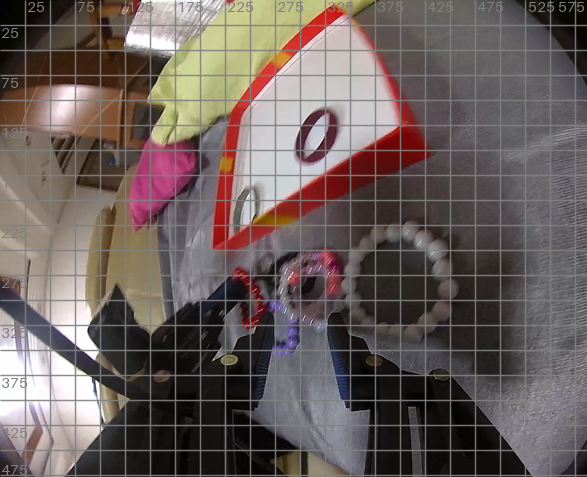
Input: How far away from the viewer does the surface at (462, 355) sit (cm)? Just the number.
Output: 7.5
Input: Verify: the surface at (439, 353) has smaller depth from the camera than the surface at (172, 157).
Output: Yes
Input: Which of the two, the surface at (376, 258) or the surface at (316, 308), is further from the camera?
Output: surface at (316, 308)
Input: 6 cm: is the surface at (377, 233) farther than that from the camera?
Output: Yes
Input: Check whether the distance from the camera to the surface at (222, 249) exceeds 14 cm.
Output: Yes
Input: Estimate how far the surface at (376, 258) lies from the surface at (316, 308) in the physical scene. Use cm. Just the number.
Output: 5.1
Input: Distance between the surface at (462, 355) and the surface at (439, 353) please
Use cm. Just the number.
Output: 1.2
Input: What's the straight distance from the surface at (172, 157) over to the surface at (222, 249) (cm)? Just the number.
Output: 42.6
